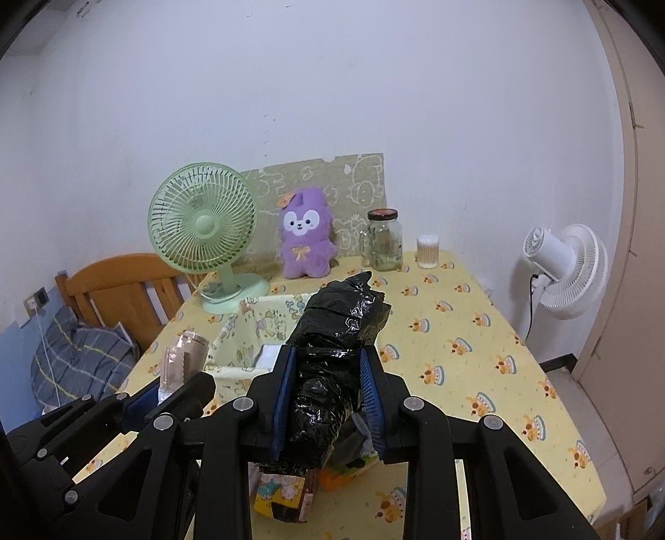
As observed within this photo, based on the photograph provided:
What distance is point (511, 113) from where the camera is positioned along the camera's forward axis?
547 millimetres

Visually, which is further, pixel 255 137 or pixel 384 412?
pixel 255 137

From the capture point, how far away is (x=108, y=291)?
797 mm

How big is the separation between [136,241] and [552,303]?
133.0 cm

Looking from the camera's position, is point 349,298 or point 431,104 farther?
point 431,104

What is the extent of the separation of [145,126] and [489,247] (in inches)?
44.66

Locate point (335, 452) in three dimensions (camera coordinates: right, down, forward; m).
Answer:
(0.004, 0.167, 0.202)

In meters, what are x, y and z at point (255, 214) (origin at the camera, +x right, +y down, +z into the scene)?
(-0.152, -0.112, 0.507)

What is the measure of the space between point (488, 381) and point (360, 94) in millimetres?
674

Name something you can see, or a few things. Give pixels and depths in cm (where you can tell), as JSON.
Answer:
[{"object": "black plastic roll", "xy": [334, 335], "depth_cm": 11.4}, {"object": "white fan", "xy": [566, 267]}]

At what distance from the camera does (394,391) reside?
0.08m

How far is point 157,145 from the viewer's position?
0.61 meters

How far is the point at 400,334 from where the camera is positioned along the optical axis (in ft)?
1.37

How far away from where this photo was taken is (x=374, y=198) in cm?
68.7

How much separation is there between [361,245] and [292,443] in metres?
0.68

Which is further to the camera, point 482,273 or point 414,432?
point 482,273

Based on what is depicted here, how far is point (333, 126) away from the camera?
2.002ft

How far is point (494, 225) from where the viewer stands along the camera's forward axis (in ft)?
2.28
